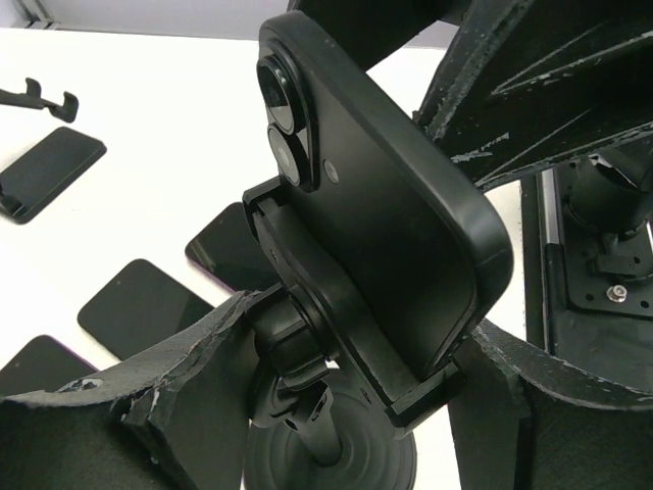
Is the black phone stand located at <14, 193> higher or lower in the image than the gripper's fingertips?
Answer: higher
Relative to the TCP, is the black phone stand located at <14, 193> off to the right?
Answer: no
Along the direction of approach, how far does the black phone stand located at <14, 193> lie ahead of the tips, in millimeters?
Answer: about 231 mm
